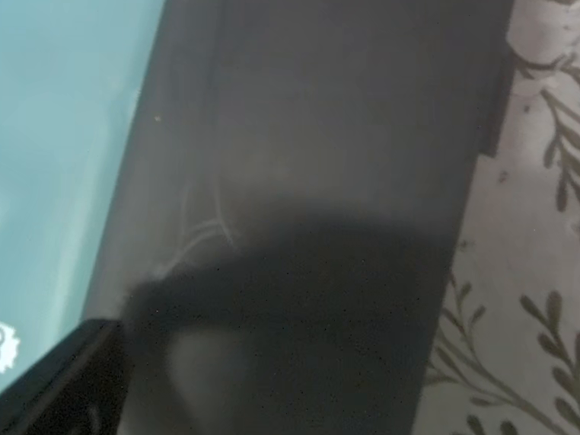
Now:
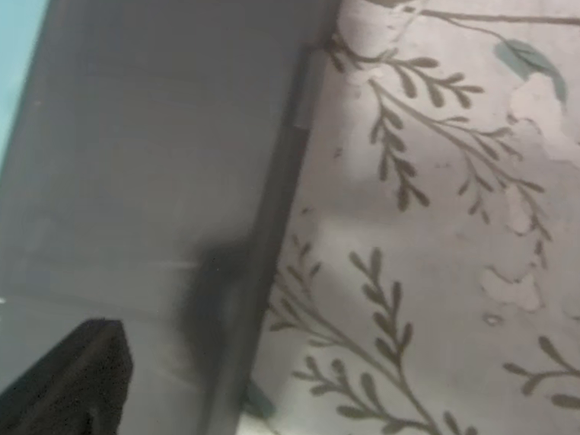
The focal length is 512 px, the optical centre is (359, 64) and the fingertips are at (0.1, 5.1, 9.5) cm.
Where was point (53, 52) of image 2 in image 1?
[175, 55]
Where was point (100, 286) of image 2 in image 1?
[240, 328]
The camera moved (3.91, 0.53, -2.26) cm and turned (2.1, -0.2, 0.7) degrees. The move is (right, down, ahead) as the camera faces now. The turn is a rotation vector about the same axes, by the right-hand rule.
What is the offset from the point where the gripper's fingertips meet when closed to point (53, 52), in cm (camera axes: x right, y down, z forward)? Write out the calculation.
Same point in image 1: (175, 55)
Lens distortion: small
Without the rotation = (175, 55) rotated by (-2.1, 0.2, -0.7) degrees = (177, 76)
Parallax in x = 177 - 53 = 124 px
Pixels from centre = 177 - 359 = -182 px
Depth = (focal length * move right - pixels from centre * move ahead) / parallax = (512 * 3.91 - (-182) * (-2.26)) / 124 = (2001.92 - 411.32) / 124 = 1590.6 / 124 = 12.8 cm
Right of the camera = (x - centre x) * depth / focal length = (53 - 359) * 12.8 / 512 = -7.7 cm
Down from the camera = (y - centre y) * depth / focal length = (52 - 64) * 12.8 / 512 = -0.3 cm
From the fingertips = (right, down, depth) - fingertips = (-7.7, -0.3, 12.8) - (0.1, 5.1, 9.5) = (-7.8, -5.4, 3.3) cm
Between the fingers? no
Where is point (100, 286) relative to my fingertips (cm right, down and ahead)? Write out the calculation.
Same point in image 1: (240, 328)
Lens distortion: small
Without the rotation = (240, 328) rotated by (-2.1, 0.2, -0.7) degrees = (243, 353)
Parallax in x = 243 - 100 = 143 px
Pixels from centre = 243 - 359 = -116 px
Depth = (focal length * move right - pixels from centre * move ahead) / parallax = (512 * 3.91 - (-116) * (-2.26)) / 143 = (2001.92 - 262.16) / 143 = 1739.76 / 143 = 12.2 cm
Right of the camera ~ -6.2 cm
Down from the camera ~ 5.0 cm
From the fingertips = (right, down, depth) - fingertips = (-6.2, 5.0, 12.2) - (0.1, 5.1, 9.5) = (-6.3, -0.1, 2.7) cm
Between the fingers? no
